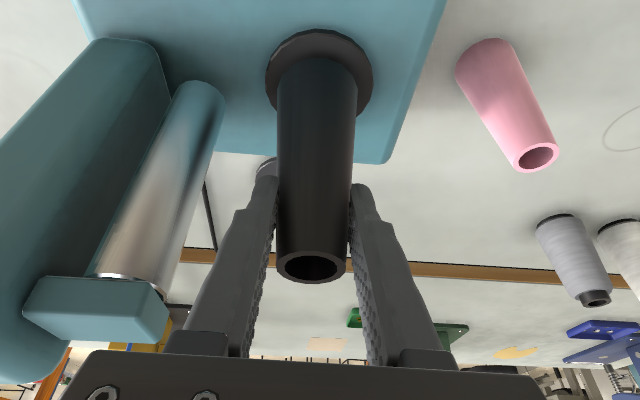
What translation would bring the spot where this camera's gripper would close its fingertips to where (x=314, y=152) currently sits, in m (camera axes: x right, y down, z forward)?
(0.001, -0.019, -0.014)

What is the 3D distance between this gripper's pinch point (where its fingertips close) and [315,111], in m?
0.042

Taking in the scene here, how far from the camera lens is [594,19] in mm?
277

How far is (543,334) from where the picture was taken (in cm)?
90.1

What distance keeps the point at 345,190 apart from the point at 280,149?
0.041 meters

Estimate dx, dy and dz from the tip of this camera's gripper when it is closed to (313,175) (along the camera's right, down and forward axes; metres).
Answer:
(0.001, -0.008, -0.022)

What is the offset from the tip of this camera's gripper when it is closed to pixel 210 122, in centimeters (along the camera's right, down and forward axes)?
(-5.9, -4.2, 2.3)

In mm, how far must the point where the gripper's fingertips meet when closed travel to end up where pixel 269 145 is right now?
116

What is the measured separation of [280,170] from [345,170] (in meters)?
0.031

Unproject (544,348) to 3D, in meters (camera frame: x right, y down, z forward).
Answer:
(0.673, 0.445, 1.001)

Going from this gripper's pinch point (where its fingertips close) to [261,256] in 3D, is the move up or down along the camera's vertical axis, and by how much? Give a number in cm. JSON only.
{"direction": "down", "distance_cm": 2.0}

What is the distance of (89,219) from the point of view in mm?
148

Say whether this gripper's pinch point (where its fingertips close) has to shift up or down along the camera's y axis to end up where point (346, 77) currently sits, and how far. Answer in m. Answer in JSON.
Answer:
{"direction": "up", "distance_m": 0.069}

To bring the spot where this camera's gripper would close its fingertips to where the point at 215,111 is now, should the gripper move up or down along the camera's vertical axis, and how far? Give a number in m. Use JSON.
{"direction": "up", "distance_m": 0.050}

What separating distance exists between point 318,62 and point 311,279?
0.123 metres

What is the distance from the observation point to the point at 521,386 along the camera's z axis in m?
0.060

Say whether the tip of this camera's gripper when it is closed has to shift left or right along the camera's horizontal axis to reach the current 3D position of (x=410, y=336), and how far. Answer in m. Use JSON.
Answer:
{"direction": "right", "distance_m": 0.025}

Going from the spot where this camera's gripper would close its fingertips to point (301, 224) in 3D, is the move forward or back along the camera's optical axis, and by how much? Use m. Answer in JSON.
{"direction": "back", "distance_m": 0.036}

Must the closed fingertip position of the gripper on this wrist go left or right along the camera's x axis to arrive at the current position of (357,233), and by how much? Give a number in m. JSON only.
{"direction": "right", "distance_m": 0.018}

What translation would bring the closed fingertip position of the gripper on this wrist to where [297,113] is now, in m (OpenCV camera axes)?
(-0.008, -0.042, 0.003)
